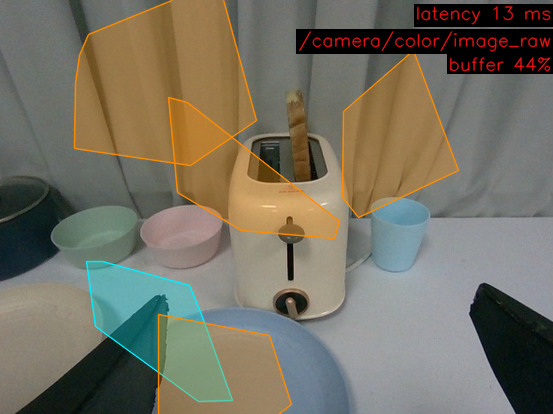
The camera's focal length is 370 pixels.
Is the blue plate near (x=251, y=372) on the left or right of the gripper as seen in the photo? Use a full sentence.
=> With respect to the fingers, the blue plate near (x=251, y=372) is located on the left.
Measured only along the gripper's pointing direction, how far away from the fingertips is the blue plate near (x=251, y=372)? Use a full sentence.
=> Depth-wise, along the approach, the blue plate near (x=251, y=372) lies in front of the fingers by 6.5 inches.
